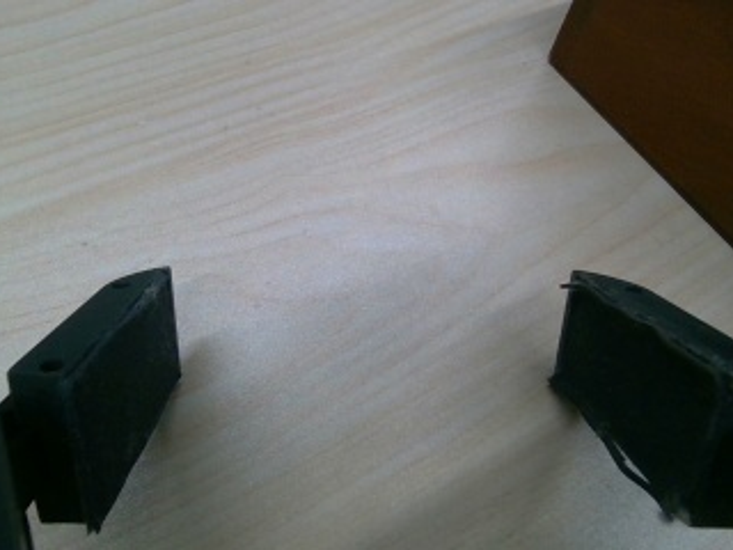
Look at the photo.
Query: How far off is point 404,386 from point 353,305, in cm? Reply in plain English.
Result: Point 353,305 and point 404,386 are 2 centimetres apart.
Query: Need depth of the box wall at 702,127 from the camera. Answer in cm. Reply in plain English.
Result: The depth of the box wall at 702,127 is 12 centimetres.
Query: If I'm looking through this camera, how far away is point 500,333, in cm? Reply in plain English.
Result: Seen from the camera, point 500,333 lies at a depth of 11 centimetres.
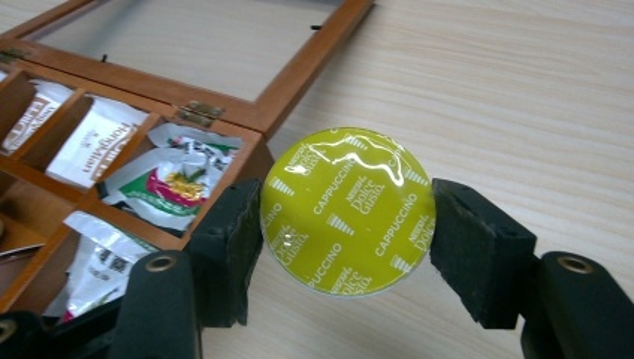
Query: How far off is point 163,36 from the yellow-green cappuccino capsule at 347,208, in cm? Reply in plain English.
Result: The yellow-green cappuccino capsule at 347,208 and point 163,36 are 30 centimetres apart.
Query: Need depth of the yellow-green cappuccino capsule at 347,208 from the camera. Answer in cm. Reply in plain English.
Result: The depth of the yellow-green cappuccino capsule at 347,208 is 8 centimetres.
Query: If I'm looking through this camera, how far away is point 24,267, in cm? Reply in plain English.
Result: Seen from the camera, point 24,267 lies at a depth of 16 centimetres.
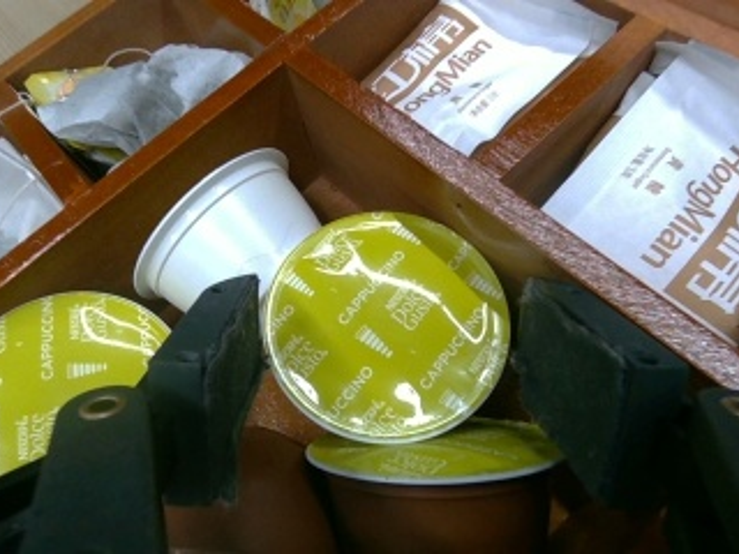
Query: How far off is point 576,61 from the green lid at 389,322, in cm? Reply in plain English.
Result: The green lid at 389,322 and point 576,61 are 8 centimetres apart.
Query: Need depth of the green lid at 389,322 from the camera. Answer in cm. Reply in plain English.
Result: The depth of the green lid at 389,322 is 11 centimetres.
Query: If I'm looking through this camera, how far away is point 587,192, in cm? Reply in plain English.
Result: Seen from the camera, point 587,192 lies at a depth of 11 centimetres.
